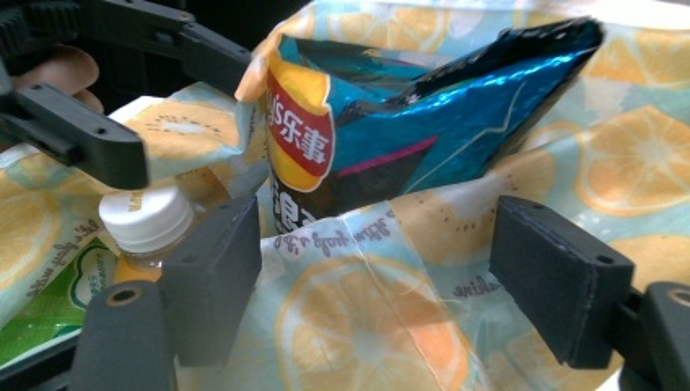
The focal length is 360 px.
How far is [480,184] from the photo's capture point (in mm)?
97

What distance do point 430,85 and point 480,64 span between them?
0.050 ft

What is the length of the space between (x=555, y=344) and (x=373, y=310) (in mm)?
47

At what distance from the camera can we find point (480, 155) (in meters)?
0.11

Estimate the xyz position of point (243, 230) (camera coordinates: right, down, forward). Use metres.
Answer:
(-0.025, 0.009, 0.087)

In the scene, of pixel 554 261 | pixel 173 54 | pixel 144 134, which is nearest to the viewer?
pixel 554 261

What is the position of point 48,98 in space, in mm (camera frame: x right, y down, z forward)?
(-95, -31, 113)

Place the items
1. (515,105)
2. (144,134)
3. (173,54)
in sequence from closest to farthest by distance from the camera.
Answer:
(515,105) < (144,134) < (173,54)

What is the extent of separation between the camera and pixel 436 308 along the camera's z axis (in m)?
0.12

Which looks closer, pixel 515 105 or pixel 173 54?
pixel 515 105

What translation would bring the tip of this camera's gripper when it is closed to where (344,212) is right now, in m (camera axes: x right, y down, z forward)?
(-0.009, 0.000, 0.011)

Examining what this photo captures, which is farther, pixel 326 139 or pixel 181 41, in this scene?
pixel 181 41

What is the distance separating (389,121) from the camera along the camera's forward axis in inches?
4.06

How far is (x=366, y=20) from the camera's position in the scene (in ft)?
0.39

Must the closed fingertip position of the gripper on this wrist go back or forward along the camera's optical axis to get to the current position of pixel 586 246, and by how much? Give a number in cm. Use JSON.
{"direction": "back", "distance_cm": 4.0}

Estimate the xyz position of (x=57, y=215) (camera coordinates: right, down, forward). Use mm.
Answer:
(-120, 9, 147)

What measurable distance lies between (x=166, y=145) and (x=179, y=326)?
0.09m

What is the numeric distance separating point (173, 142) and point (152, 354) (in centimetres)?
10.5

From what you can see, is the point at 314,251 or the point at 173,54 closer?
the point at 314,251

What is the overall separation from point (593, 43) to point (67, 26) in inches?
7.93

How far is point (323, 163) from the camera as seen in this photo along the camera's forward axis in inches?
4.59

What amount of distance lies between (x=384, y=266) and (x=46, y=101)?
0.396 ft

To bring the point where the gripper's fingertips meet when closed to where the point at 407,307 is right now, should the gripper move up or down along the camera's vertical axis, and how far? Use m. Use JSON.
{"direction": "down", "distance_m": 0.030}

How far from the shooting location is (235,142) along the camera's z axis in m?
0.15

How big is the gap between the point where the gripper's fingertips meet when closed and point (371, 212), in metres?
0.008

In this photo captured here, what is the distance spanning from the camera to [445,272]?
104mm

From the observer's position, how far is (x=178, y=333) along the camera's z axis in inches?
2.70
